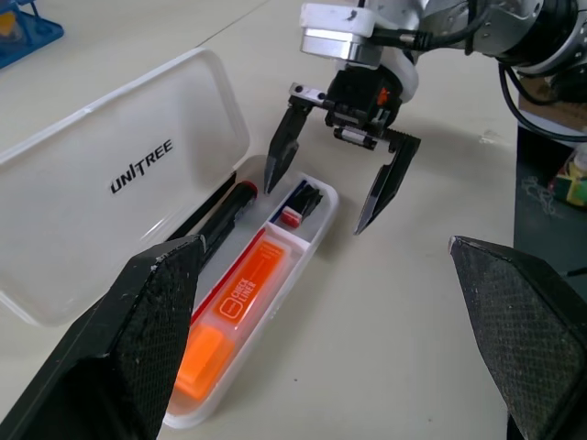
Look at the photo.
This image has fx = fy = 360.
distance from camera to the surface at [138, 174]? A rough figure will do. -> roughly 0.23 meters
Distance between the surface at [37, 152] and the surface at [278, 179] please
A rough figure will do. -> roughly 0.16 meters
Which lies at a shorter distance from the camera: the surface at [493, 140] or the surface at [289, 347]? -> the surface at [289, 347]
